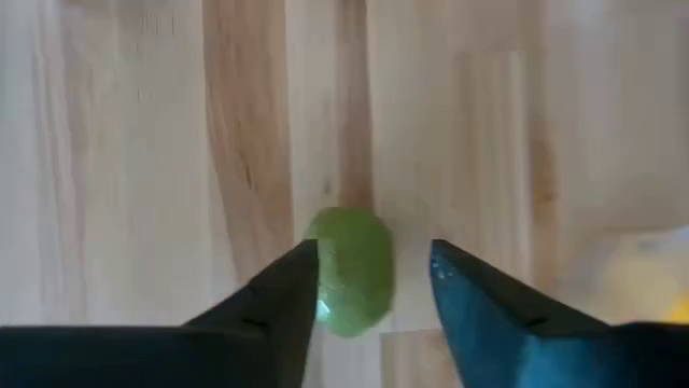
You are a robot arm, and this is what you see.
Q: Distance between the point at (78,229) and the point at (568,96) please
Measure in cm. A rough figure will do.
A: 27 centimeters.
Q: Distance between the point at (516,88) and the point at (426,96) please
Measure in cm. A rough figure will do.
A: 5 centimeters.
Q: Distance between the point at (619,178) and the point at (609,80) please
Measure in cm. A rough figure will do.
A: 6 centimeters.
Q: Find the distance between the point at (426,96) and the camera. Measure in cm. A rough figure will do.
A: 19 centimeters.
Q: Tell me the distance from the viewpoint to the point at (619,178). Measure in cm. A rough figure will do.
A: 20 centimeters.
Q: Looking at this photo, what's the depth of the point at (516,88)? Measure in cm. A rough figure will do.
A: 19 centimeters.
